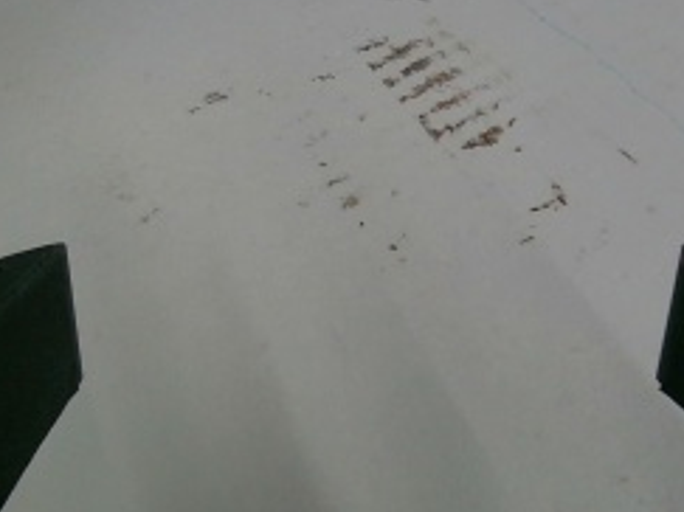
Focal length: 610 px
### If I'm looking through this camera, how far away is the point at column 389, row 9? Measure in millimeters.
Approximately 261 mm.

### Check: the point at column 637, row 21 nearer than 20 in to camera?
Yep.

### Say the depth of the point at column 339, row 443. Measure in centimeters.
Approximately 16.1 cm.

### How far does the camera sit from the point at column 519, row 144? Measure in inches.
Approximately 8.5 in.

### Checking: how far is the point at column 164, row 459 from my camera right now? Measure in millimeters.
Approximately 160 mm.

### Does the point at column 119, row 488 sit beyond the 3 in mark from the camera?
Yep.

